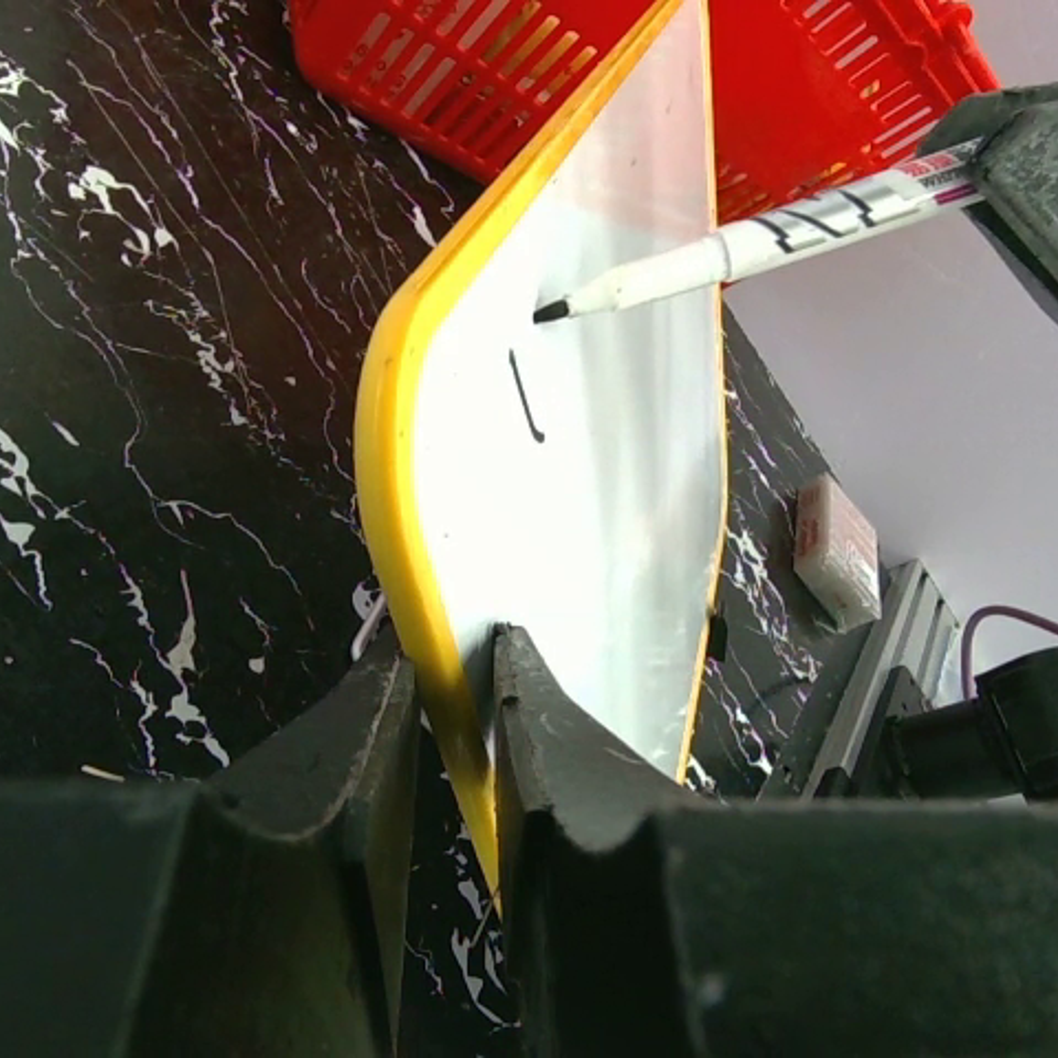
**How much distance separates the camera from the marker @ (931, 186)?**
14.7 centimetres

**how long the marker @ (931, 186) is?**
7.9 centimetres

